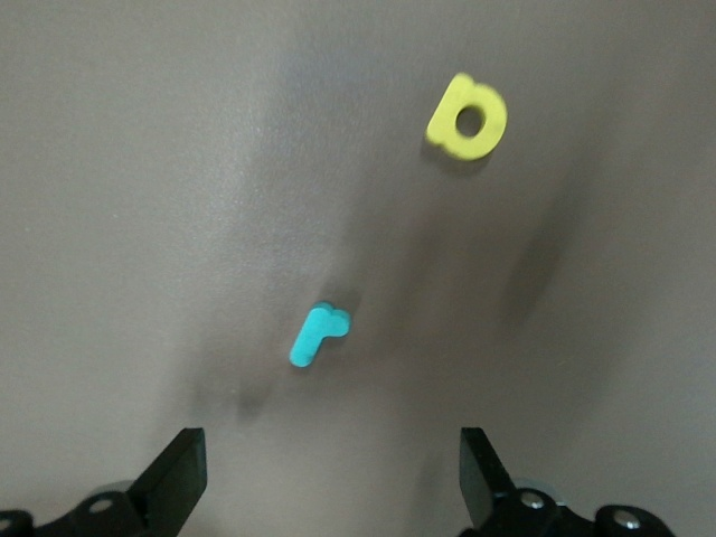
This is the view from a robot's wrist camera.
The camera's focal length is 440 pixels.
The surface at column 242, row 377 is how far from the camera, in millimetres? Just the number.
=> 173
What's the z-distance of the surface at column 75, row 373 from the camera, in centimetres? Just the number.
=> 17.2
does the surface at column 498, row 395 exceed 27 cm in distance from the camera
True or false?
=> false
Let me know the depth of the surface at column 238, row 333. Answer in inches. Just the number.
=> 6.7
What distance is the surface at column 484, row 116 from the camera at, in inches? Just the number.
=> 6.0
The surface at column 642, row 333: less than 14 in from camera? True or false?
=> true
